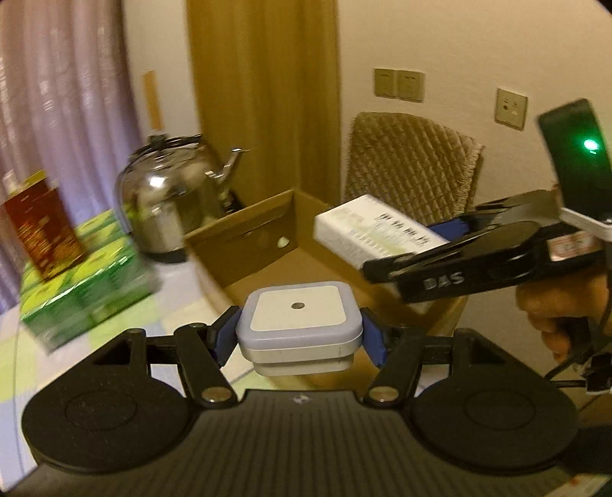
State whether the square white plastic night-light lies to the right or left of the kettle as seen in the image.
right
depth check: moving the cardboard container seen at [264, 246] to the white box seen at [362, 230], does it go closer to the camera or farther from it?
closer
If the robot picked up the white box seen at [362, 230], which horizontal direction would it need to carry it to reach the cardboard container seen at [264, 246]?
left
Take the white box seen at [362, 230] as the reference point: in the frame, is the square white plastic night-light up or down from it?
down
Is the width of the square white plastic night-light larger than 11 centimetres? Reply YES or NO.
NO
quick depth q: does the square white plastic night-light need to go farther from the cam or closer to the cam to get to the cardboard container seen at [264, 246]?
farther
